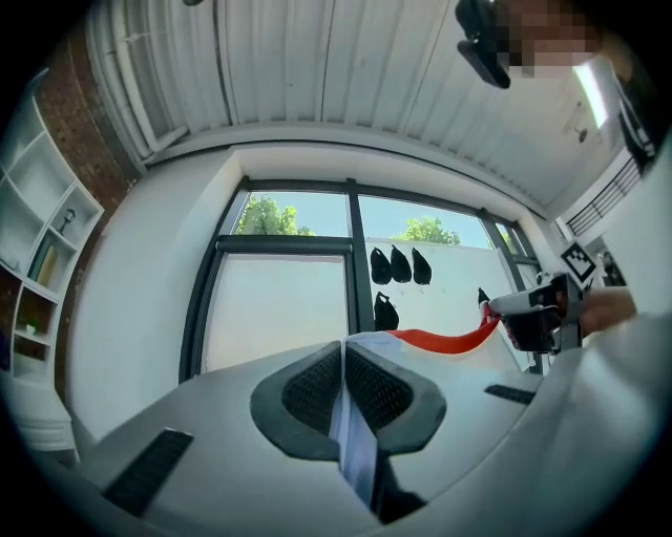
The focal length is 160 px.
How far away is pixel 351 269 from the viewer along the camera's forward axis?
34.22 inches

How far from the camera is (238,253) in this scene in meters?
0.857

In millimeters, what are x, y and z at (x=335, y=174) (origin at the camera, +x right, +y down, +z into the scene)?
(-32, -757, 1202)

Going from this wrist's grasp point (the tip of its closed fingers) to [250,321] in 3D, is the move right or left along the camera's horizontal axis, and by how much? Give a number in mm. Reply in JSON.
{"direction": "left", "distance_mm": 452}

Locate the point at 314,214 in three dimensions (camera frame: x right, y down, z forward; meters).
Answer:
(-0.182, -0.374, 1.113)

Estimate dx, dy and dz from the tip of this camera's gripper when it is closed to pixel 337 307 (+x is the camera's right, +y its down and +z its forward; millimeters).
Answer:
(-17, 166, 685)

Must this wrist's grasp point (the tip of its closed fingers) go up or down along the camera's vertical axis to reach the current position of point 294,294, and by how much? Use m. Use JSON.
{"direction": "down", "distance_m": 0.098}

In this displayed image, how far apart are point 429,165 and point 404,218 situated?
549 millimetres

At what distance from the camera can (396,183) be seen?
127.3cm

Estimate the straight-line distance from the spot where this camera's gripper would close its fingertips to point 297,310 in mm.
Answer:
711

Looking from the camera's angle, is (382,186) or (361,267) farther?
(382,186)

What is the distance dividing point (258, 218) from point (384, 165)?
1063mm

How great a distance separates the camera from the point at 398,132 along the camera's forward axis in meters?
1.100

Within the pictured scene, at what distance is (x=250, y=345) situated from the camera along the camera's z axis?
64.9 centimetres

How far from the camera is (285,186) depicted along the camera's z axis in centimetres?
119.5

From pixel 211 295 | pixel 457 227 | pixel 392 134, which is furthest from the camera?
pixel 457 227

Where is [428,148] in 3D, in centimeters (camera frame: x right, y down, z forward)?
(78.0, -102.4, 107.7)

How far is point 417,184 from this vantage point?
127.0 cm

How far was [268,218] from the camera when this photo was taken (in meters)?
1.063

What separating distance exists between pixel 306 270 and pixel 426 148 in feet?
4.622

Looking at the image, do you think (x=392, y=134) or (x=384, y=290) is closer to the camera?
(x=384, y=290)

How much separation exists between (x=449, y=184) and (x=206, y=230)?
6.503ft

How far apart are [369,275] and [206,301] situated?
2.920ft

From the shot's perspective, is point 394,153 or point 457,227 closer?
point 394,153

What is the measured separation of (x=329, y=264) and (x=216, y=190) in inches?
34.41

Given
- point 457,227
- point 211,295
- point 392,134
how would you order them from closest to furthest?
1. point 211,295
2. point 392,134
3. point 457,227

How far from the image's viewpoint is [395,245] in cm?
108.1
